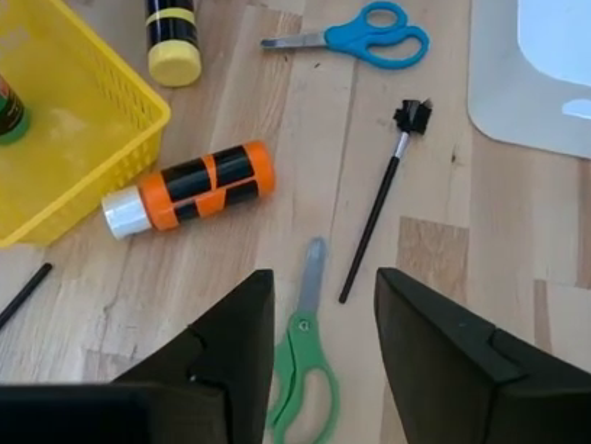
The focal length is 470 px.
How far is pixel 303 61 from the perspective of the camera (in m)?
0.34

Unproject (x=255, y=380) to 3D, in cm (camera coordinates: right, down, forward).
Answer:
(-0.7, 2.6, 7.7)

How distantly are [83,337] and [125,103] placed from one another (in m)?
0.14

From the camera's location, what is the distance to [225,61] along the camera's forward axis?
1.088ft

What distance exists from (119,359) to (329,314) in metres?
0.12

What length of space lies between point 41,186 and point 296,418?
8.16 inches

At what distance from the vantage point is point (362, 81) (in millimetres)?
337

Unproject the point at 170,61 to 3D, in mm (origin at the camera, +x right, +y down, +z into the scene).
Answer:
(-80, -102, 295)

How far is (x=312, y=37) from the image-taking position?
0.34m

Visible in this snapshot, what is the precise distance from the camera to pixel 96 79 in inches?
11.65

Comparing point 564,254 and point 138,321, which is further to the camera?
point 564,254

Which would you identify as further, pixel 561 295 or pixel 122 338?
pixel 561 295

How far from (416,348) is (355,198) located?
0.754 feet

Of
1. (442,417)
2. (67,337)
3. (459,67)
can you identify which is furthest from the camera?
(459,67)

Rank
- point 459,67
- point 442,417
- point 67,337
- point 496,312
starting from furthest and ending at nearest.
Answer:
point 459,67 > point 496,312 > point 67,337 > point 442,417

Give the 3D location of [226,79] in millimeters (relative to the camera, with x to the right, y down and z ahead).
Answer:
(-49, -101, 327)

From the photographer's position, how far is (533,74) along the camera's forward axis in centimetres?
25.8

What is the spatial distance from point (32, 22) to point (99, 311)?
0.20 metres

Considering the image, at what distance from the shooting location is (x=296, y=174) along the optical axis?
30.9 centimetres

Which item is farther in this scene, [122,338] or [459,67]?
[459,67]

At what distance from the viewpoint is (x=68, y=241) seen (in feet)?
0.92

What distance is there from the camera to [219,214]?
0.968 feet
